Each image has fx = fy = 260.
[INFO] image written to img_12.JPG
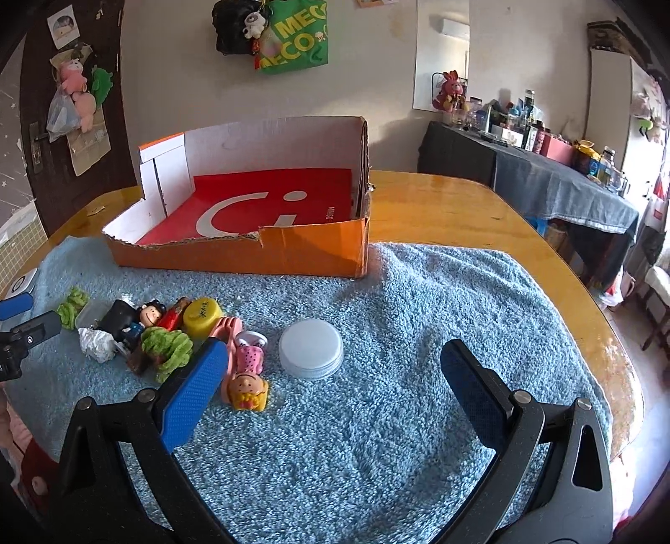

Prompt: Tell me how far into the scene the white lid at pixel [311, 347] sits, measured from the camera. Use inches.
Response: about 5.8 inches

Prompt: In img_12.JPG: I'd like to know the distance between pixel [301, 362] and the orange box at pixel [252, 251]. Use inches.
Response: about 3.6 inches

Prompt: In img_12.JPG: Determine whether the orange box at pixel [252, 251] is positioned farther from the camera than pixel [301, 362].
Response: yep

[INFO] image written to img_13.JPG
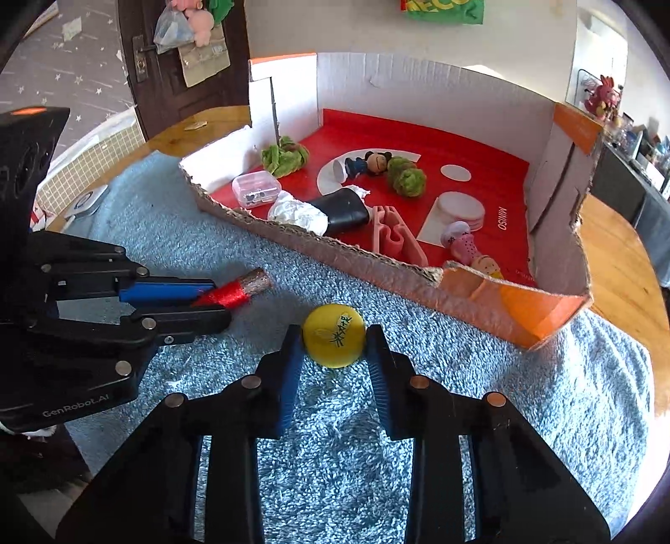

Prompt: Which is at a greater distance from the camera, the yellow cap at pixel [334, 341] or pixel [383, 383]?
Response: the yellow cap at pixel [334, 341]

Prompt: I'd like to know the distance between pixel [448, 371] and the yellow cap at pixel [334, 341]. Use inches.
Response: about 2.3 inches

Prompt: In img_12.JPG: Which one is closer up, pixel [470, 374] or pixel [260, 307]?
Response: pixel [470, 374]

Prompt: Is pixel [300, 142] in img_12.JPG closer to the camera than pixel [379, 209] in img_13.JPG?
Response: nope

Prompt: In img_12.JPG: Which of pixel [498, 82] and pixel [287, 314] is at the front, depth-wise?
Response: pixel [287, 314]

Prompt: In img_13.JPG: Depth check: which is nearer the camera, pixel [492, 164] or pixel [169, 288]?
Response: pixel [169, 288]

